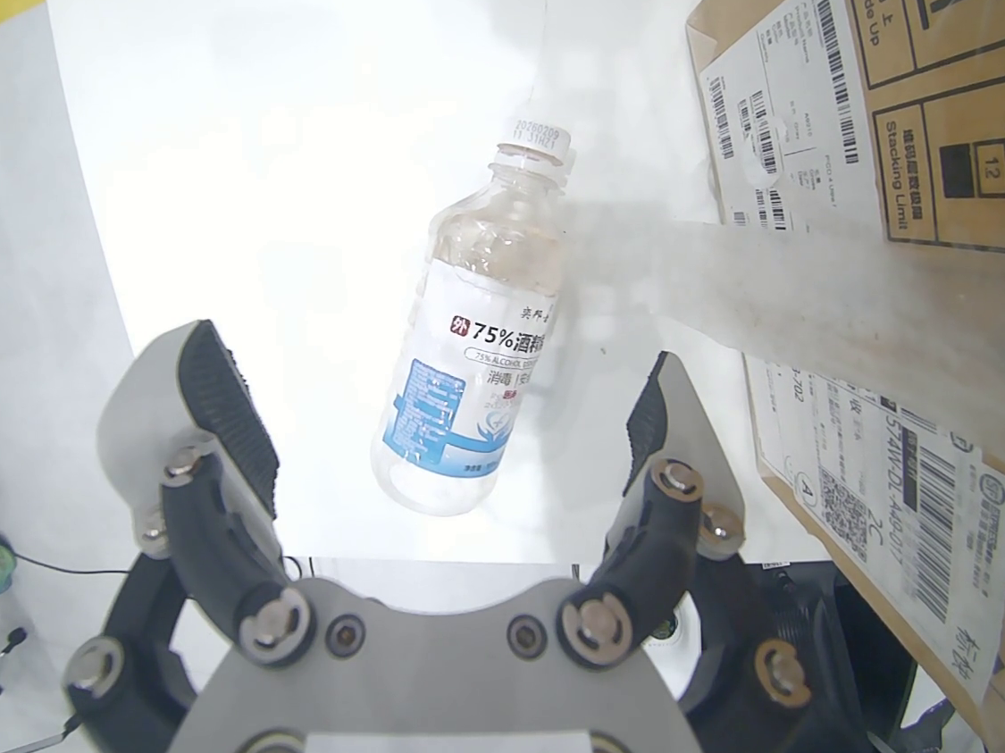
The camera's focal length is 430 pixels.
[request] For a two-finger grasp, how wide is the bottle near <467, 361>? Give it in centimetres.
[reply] My estimate is 6.0 cm.
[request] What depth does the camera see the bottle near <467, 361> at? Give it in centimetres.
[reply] It's 17.7 cm away.
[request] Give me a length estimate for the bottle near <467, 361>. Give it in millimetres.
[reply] 174 mm, roughly.
